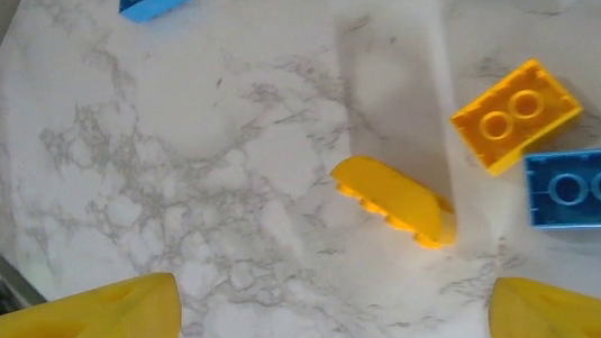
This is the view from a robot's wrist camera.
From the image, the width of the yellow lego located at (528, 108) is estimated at three centimetres.
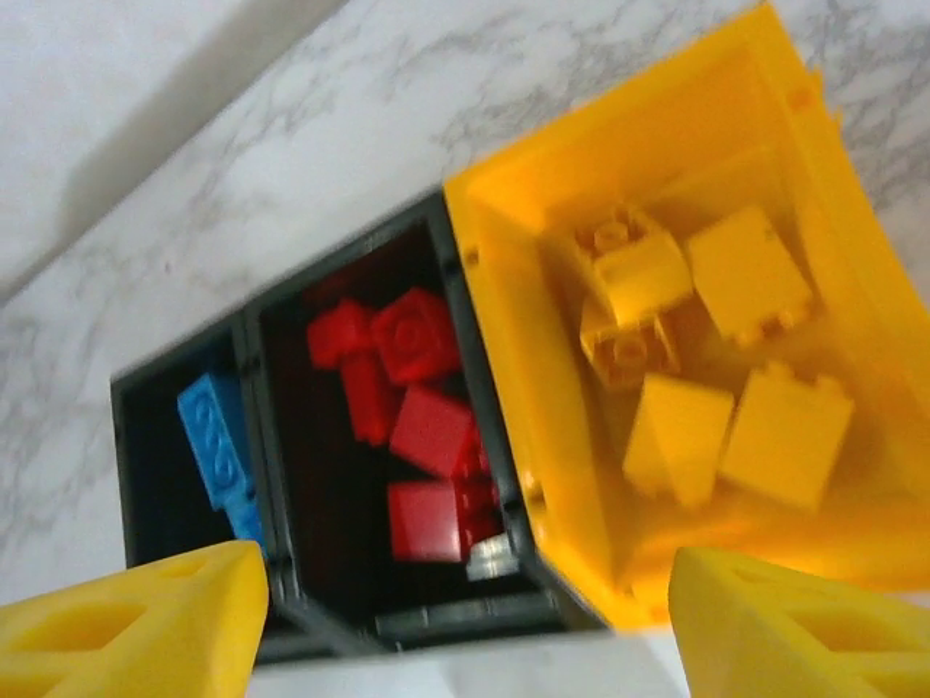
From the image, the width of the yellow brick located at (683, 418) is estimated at three centimetres.
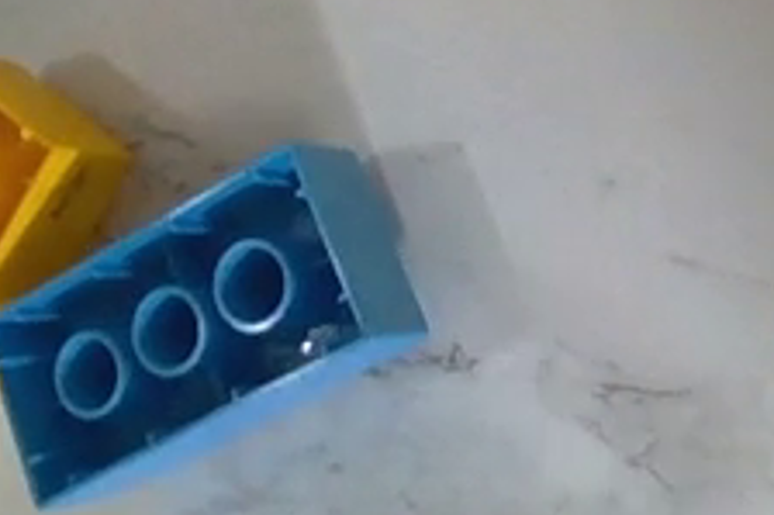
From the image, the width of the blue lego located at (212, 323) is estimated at three centimetres.
